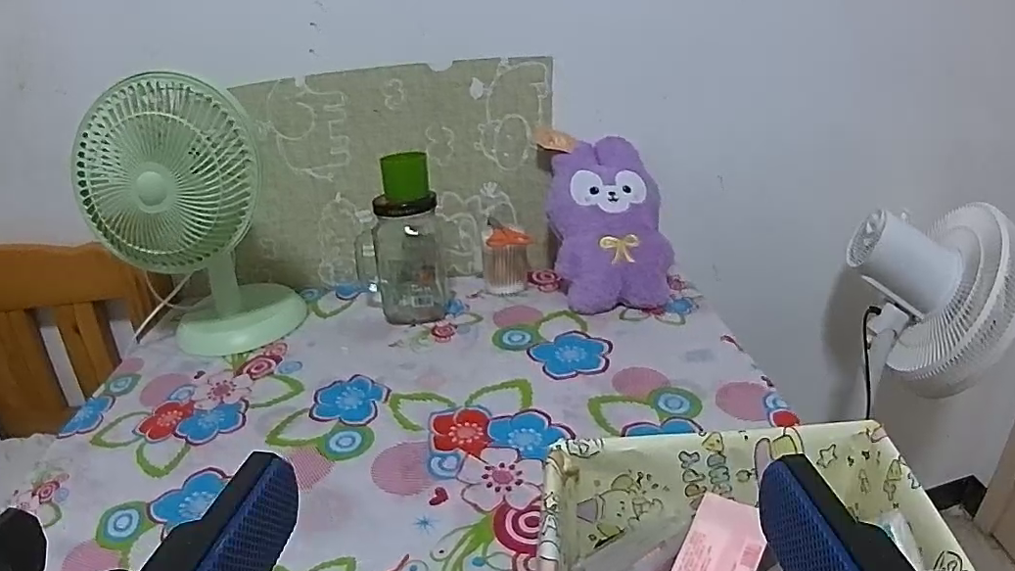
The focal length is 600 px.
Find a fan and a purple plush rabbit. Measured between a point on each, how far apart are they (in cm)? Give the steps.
Fan: at (164, 163), depth ≈ 50.0 cm
Purple plush rabbit: at (605, 203), depth ≈ 69.3 cm
Offset in the image plane ≈ 44.3 cm
Depth offset = 69.3 - 50.0 = 19.3 cm
Distance = √(offset in the image plane² + depth offset²) = √(44.3² + 19.3²) = 48.3 cm
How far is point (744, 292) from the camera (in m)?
0.877
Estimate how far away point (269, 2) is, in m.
0.656
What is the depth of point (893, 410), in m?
1.014
